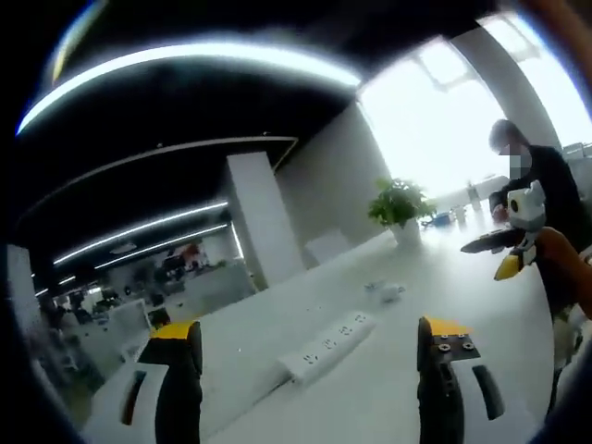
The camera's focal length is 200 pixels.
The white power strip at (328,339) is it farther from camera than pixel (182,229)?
no
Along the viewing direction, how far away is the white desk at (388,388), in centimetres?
about 17.9 centimetres
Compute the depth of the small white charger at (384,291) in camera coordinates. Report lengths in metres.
about 0.443 metres
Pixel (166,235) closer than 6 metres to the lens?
yes
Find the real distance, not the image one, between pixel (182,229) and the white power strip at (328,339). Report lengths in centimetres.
about 470.6 centimetres
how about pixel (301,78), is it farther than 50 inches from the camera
yes
